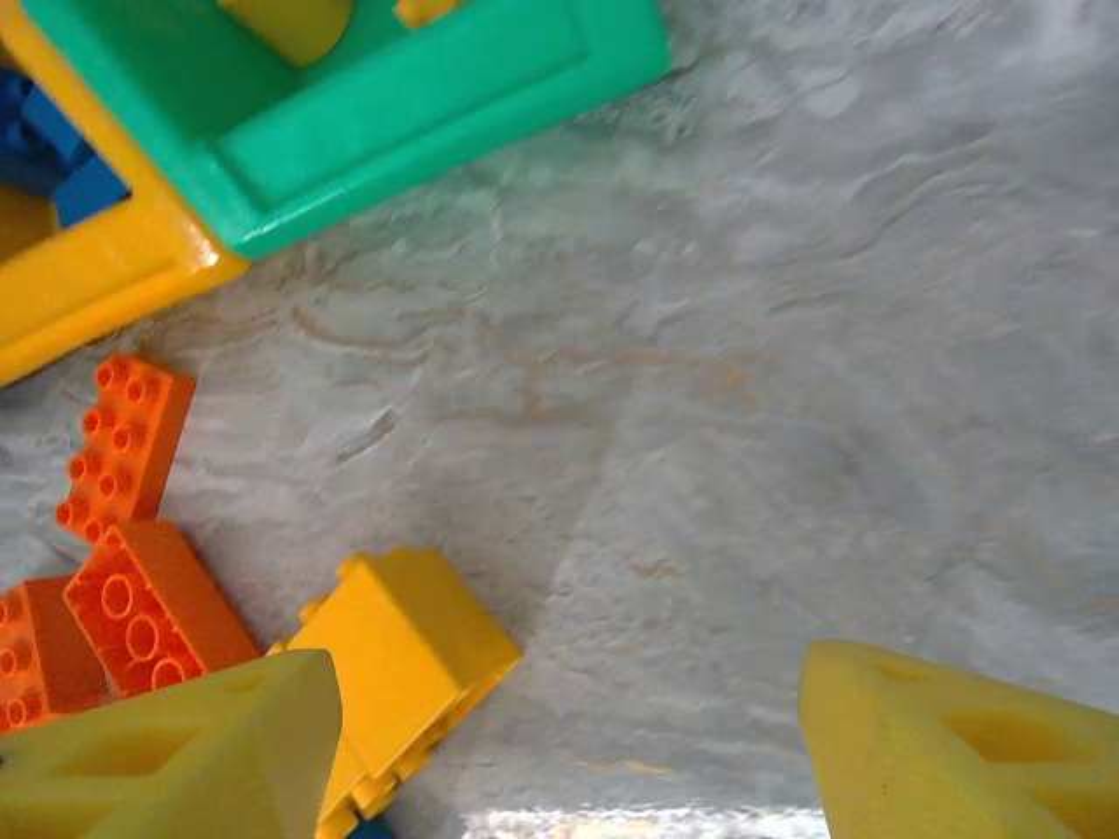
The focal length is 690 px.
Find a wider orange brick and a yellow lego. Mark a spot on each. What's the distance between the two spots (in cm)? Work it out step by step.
Wider orange brick: at (53, 677), depth: about 21.7 cm
Yellow lego: at (417, 647), depth: about 15.1 cm
Offset in the image plane: about 13.5 cm
Depth offset = 21.7 - 15.1 = 6.6 cm
Straight-line distance = sqrt(offset in the image plane^2 + depth offset^2) = sqrt(13.5^2 + 6.6^2) = 15.0 cm
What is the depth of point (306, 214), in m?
0.169
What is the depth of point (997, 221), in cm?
14.3
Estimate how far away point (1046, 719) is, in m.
0.068
